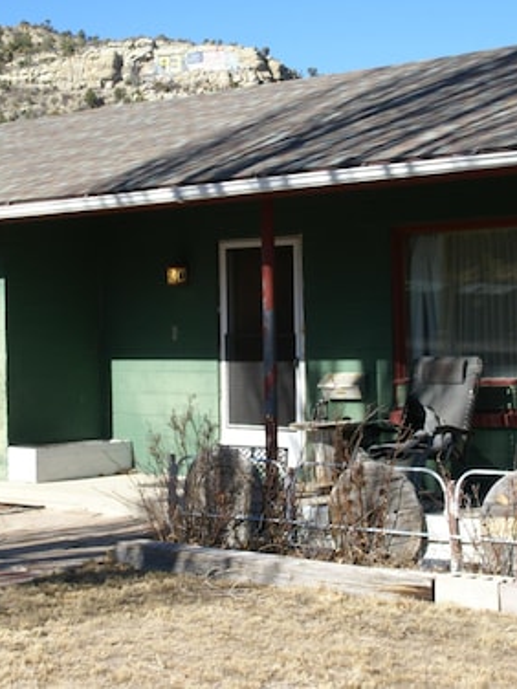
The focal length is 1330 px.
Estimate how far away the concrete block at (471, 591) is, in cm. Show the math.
Endpoints: (433, 589), (500, 595)
Actual size ≈ 32.9 cm
Size in the image = √((500 - 433)² + (595 - 589)²) = 67 px
Depth = focal length · actual size / size in the image = 1330 · 32.9 / 67 = 653.1 cm
